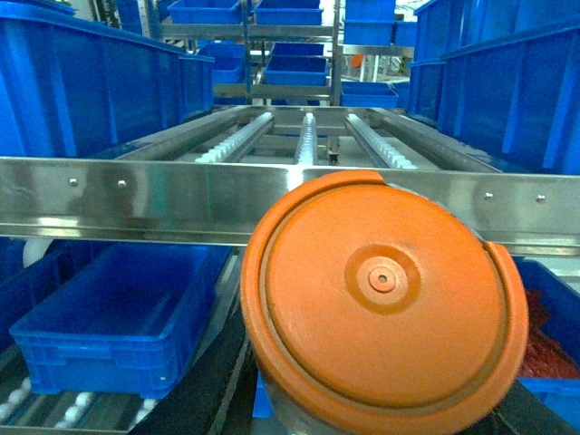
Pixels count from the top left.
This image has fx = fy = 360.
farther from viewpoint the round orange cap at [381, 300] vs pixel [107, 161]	Pixel [107, 161].
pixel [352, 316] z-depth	2.5 inches.
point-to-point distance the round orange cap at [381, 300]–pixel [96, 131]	20.6 inches.
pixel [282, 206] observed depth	2.6 inches.
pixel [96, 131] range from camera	19.0 inches.
